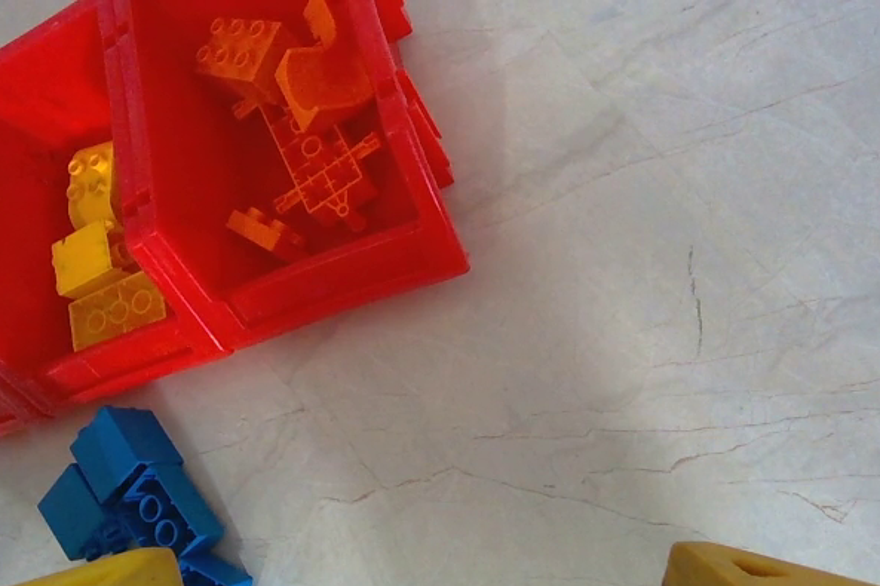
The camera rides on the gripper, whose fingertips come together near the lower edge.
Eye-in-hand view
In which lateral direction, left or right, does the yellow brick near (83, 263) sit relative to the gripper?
Left.
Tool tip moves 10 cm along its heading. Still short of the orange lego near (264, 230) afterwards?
Yes.
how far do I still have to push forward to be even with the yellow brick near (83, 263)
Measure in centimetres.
22.9 cm.
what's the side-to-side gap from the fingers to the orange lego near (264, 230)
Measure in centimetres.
7.0 cm to the left.
